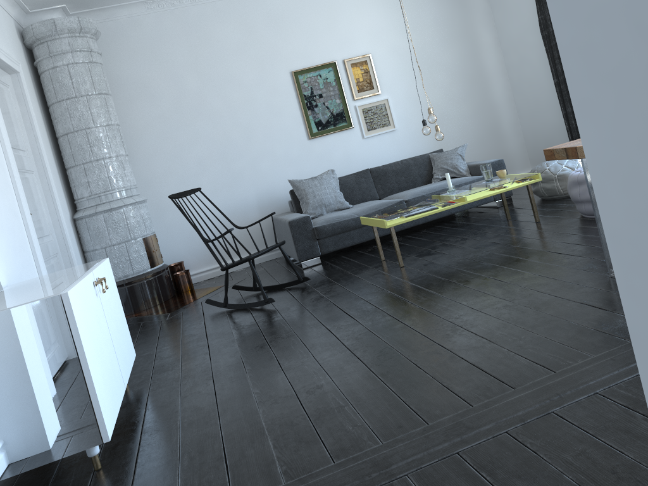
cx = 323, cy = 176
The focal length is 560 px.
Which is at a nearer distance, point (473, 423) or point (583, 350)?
point (473, 423)

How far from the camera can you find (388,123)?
6734 millimetres

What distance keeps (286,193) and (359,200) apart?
87cm

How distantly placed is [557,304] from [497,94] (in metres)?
4.82

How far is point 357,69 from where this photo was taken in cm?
666

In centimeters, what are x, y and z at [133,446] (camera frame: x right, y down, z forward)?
(-81, 115, 237)

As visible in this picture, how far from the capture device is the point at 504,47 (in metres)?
7.06

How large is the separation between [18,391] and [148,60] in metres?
4.54

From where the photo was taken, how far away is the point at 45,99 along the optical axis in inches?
226

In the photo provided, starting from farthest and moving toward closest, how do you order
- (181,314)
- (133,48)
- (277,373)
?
(133,48) → (181,314) → (277,373)

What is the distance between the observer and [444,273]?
3.78 meters

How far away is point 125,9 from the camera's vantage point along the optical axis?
601 cm

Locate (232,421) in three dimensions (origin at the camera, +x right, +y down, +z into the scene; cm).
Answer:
(-39, 104, 236)

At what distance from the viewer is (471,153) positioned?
6.99m

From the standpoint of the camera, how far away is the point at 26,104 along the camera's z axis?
4794mm

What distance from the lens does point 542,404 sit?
1849 mm

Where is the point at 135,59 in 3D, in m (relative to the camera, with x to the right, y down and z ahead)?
(-2.04, -1.27, 6.05)

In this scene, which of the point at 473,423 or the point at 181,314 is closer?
the point at 473,423

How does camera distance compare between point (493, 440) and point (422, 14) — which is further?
point (422, 14)

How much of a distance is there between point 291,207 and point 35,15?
3234 mm

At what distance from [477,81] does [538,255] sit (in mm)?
3859

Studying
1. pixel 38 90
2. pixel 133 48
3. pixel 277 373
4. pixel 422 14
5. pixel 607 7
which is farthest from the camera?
pixel 422 14

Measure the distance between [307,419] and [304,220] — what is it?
10.3 feet
